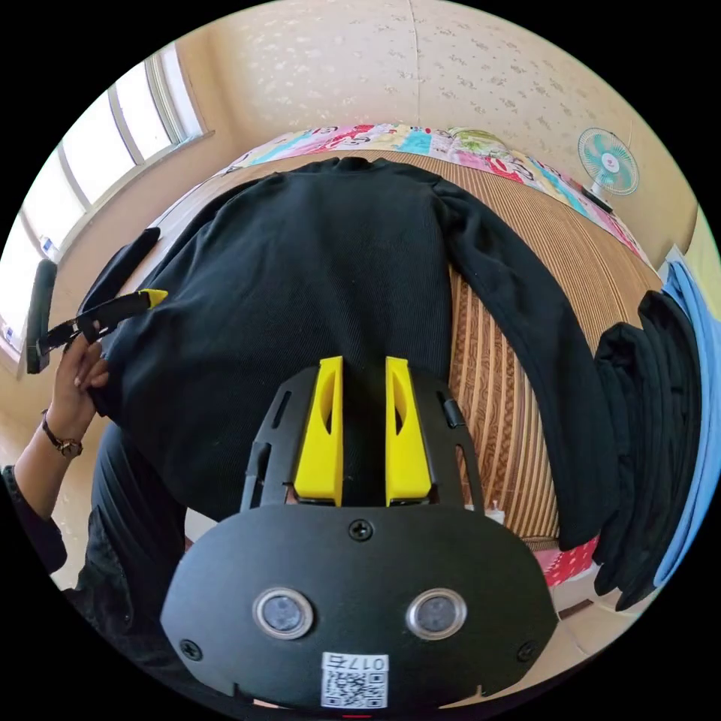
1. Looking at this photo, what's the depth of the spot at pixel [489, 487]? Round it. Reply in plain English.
Close to 13 cm.
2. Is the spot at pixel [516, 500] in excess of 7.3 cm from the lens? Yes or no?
Yes.
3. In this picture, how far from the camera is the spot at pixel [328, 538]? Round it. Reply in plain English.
Maybe 4 cm.
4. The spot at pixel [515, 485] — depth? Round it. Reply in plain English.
I'd estimate 13 cm.
